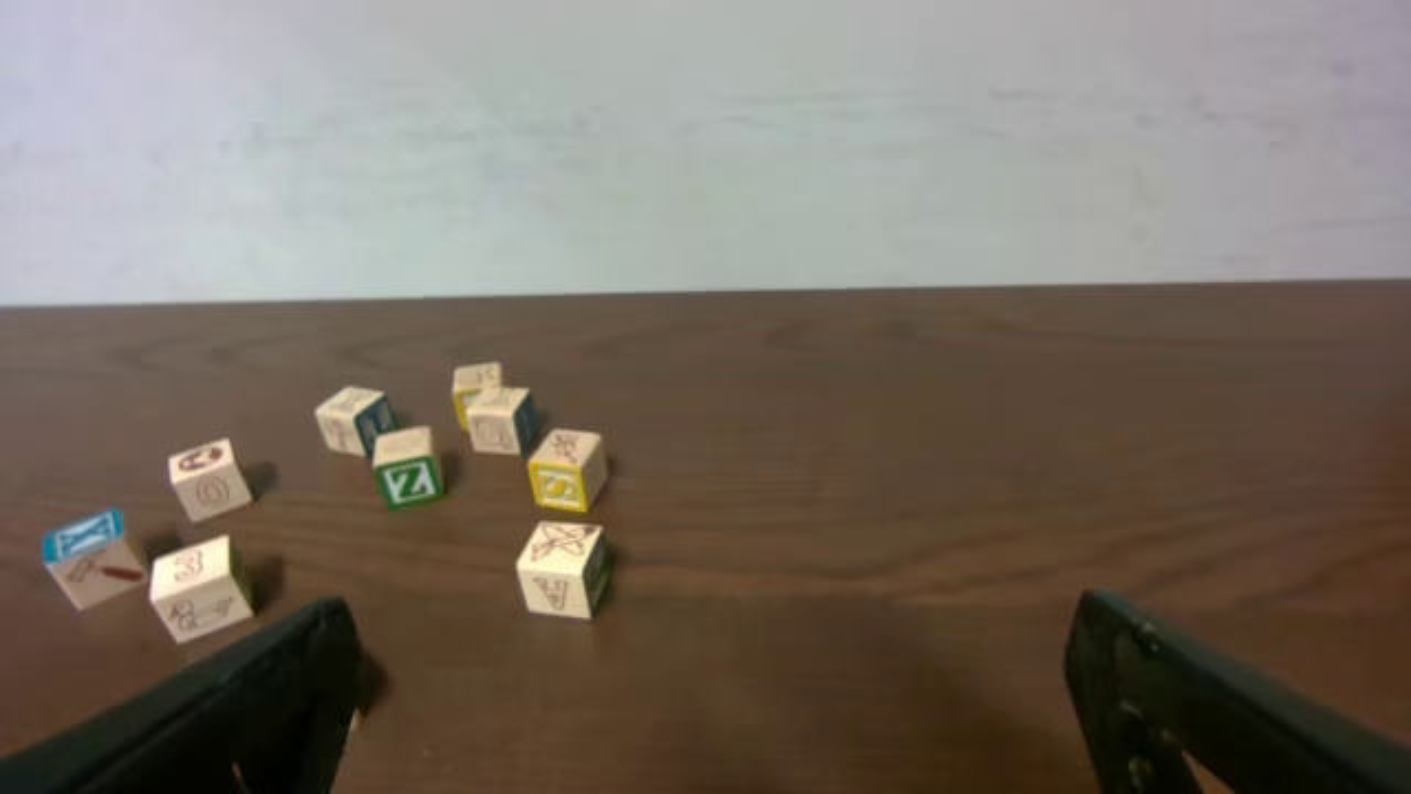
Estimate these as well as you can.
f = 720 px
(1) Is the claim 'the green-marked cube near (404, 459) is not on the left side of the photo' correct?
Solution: No.
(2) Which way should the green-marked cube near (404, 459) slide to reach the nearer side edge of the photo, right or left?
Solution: Left.
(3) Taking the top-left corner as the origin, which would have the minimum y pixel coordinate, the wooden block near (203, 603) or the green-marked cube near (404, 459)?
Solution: The green-marked cube.
